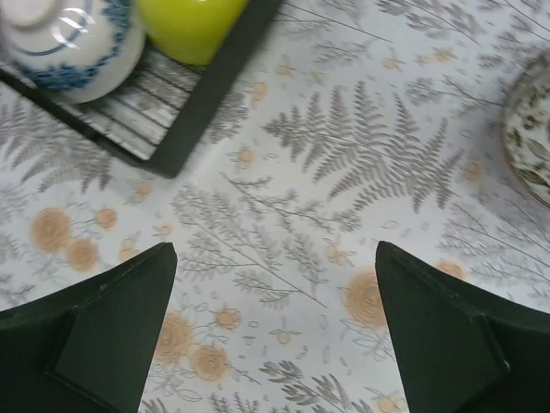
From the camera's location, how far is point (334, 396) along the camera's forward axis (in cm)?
27.3

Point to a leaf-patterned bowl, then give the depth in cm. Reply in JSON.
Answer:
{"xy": [545, 134], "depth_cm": 25.7}

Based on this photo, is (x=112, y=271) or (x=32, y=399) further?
(x=112, y=271)

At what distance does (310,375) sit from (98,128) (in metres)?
0.280

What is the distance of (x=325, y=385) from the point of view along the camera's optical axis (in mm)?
275

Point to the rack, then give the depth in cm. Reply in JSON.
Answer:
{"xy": [212, 98], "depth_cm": 27.0}

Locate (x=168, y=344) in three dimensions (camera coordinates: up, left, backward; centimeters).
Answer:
(-11.3, 8.8, -29.9)

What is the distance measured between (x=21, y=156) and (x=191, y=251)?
0.194m

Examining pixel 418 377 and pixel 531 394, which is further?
pixel 418 377

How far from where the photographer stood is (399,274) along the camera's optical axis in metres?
0.120

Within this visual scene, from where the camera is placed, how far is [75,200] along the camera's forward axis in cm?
32.7

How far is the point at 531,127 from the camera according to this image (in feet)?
0.843

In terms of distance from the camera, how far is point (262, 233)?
11.63 inches

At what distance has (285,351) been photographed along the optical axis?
11.13 inches

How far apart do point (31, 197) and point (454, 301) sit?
1.209 ft

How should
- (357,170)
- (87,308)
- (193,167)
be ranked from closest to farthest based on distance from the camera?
(87,308) → (357,170) → (193,167)

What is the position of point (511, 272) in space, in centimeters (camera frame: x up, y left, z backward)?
(-4.8, -17.2, -26.1)

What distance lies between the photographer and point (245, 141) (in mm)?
306
